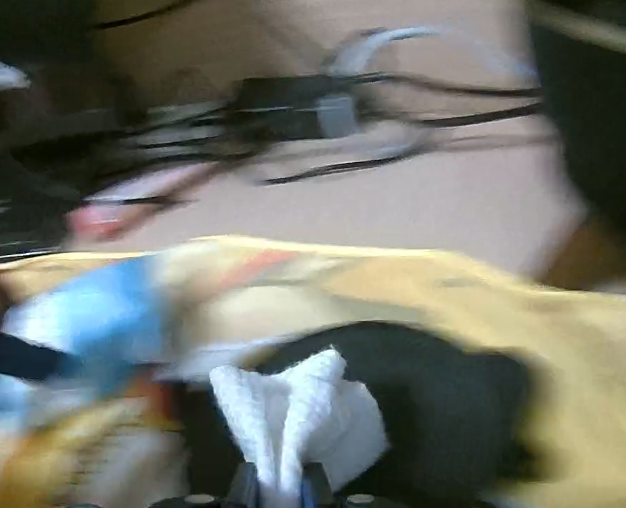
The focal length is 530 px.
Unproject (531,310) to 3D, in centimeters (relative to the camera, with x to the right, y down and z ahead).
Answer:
(10.4, 2.4, 23.9)

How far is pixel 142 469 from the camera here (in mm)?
231

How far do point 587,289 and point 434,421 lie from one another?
0.365ft

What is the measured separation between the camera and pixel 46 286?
1.253 feet

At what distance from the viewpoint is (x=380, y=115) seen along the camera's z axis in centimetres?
45.1

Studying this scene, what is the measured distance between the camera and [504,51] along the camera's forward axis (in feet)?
1.241

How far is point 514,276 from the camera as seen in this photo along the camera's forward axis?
27.7 cm

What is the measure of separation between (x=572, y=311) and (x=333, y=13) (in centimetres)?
30.9

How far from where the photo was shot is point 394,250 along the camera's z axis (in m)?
0.304

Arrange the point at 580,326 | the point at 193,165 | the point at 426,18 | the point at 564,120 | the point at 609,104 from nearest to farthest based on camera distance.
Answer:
the point at 609,104, the point at 564,120, the point at 580,326, the point at 426,18, the point at 193,165

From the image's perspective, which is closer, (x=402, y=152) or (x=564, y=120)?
(x=564, y=120)

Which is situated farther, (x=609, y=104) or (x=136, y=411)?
(x=136, y=411)

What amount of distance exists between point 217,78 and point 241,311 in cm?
28.7

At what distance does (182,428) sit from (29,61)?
0.310 m

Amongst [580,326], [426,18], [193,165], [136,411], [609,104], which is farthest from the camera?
[193,165]

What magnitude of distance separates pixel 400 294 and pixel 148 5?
0.374 meters

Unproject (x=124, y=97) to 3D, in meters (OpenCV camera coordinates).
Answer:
(-0.197, -0.175, 0.537)

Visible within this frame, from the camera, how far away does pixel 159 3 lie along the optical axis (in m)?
0.454

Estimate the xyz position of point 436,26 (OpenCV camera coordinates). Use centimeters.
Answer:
(9.8, -18.3, 39.0)

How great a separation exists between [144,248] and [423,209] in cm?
20.4

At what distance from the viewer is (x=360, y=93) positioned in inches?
14.02

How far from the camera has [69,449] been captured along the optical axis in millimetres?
249

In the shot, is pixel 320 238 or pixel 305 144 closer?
pixel 320 238
